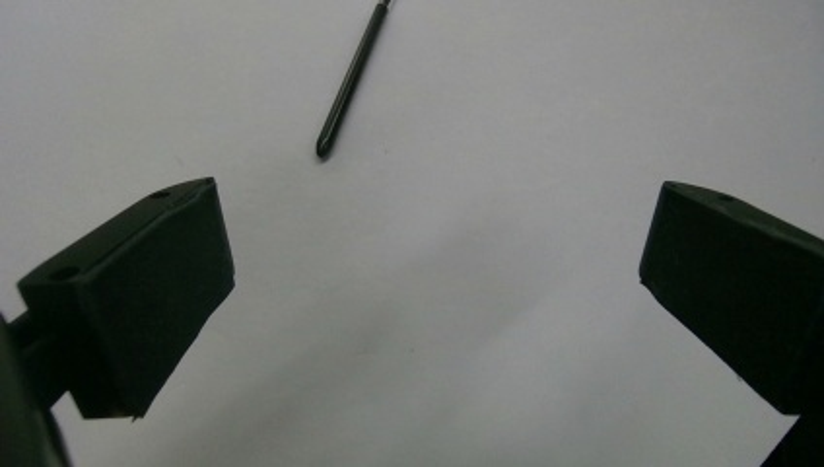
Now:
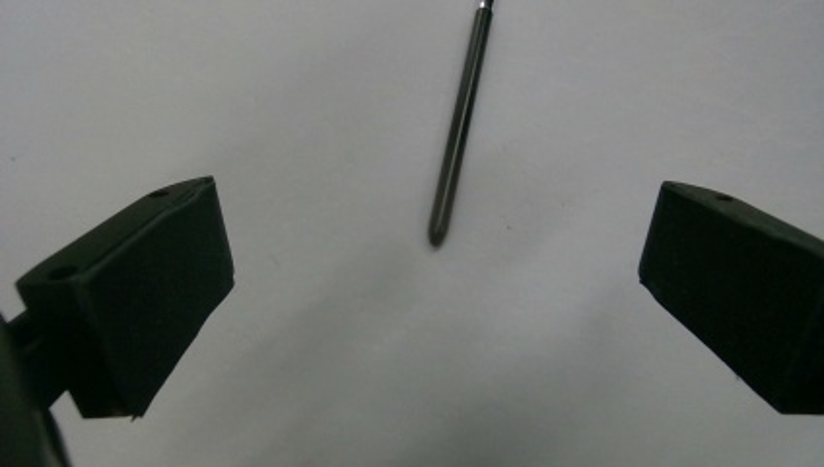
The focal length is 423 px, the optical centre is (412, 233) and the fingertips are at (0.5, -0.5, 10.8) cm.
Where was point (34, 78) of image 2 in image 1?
out of view
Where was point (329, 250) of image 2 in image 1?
[226, 154]
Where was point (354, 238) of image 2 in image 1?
[250, 147]
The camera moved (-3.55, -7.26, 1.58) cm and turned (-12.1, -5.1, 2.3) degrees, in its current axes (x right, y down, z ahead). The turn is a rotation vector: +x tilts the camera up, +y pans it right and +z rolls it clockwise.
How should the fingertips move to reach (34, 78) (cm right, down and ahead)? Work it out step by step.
Same point in image 1: out of view, so can't triangulate
Estimated depth: about 17.0 cm
Right of the camera = (x - centre x) * depth / focal length = (34 - 412) * 17.0 / 423 = -15.2 cm
Down from the camera = (y - centre y) * depth / focal length = (78 - 233) * 17.0 / 423 = -6.2 cm
From the fingertips = (right, down, depth) - fingertips = (-15.2, -6.2, 17.0) - (0.5, -0.5, 10.8) = (-15.7, -5.7, 6.2) cm
Between the fingers? no
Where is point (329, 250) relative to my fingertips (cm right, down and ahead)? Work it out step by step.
Same point in image 1: (226, 154)
Lens distortion: small
Without the rotation = (226, 154) rotated by (12.1, 5.1, -2.3) degrees = (255, 68)
Shift in y = 68 - 250 = -182 px
Pixels from centre = 68 - 233 = -165 px
Depth = (focal length * move down - pixels from centre * move ahead) / shift = (423 * (-7.26) - (-165) * 1.58) / (-182) = (-3070.98 - (-260.7)) / (-182) = -2810.28 / (-182) = 15.4 cm
Right of the camera = (x - centre x) * depth / focal length = (329 - 412) * 15.4 / 423 = -3.0 cm
Down from the camera = (y - centre y) * depth / focal length = (250 - 233) * 15.4 / 423 = 0.6 cm
From the fingertips = (right, down, depth) - fingertips = (-3.0, 0.6, 15.4) - (0.5, -0.5, 10.8) = (-3.5, 1.1, 4.6) cm
Between the fingers? no
